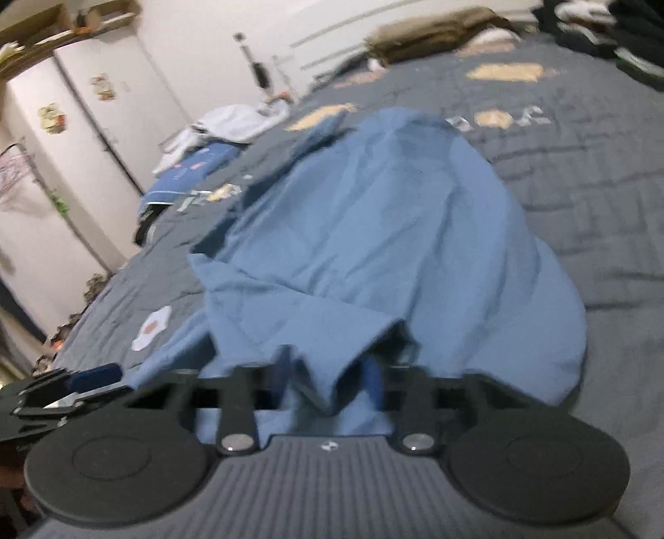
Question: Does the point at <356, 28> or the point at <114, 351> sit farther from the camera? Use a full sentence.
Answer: Looking at the point at <356, 28> and the point at <114, 351>, the one further back is the point at <356, 28>.

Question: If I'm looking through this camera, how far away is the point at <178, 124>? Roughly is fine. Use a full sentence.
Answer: From the viewpoint of this photo, the point at <178, 124> is 1955 millimeters away.

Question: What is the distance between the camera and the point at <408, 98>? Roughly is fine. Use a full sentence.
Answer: Seen from the camera, the point at <408, 98> lies at a depth of 598 millimeters.

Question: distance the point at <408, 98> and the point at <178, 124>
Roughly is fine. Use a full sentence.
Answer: The Euclidean distance from the point at <408, 98> to the point at <178, 124> measures 2054 millimeters.

